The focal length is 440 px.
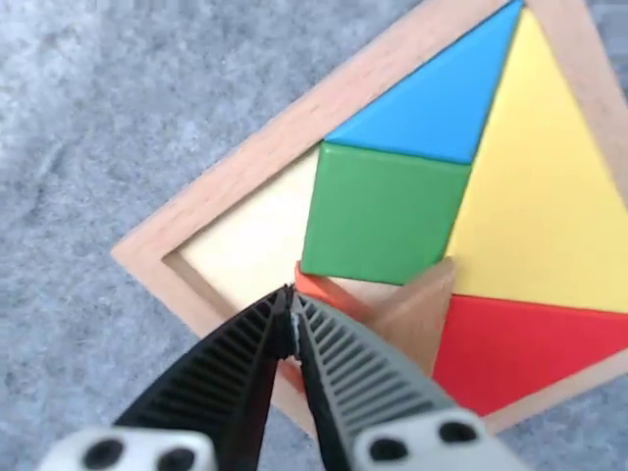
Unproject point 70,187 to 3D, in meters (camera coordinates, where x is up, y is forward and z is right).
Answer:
(0.013, 0.120, -0.066)

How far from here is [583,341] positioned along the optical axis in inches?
5.18

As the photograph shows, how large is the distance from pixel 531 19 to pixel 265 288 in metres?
0.095

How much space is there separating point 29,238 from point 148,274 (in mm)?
37

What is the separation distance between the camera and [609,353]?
13.4 cm

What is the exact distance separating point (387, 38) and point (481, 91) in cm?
2.4

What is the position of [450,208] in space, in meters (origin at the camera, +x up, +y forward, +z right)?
(0.007, 0.112, 0.035)

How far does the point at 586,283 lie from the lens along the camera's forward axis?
0.122m

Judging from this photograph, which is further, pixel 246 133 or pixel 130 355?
pixel 130 355

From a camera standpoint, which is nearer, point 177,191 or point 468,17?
point 468,17

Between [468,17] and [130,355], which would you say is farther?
[130,355]

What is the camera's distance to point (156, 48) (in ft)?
0.343

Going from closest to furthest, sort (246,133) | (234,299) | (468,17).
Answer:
(468,17), (246,133), (234,299)

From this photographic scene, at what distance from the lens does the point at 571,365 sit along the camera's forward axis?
136 mm

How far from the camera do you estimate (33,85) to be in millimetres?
108

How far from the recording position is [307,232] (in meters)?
0.116

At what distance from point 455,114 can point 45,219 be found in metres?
0.112

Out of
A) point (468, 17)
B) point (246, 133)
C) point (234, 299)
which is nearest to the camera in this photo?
point (468, 17)

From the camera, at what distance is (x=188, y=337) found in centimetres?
14.3

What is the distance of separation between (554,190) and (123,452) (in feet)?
0.357

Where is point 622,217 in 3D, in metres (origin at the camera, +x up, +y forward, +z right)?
(0.005, 0.114, 0.079)

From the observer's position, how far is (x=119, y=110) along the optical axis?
0.364 ft

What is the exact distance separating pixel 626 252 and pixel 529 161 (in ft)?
0.132
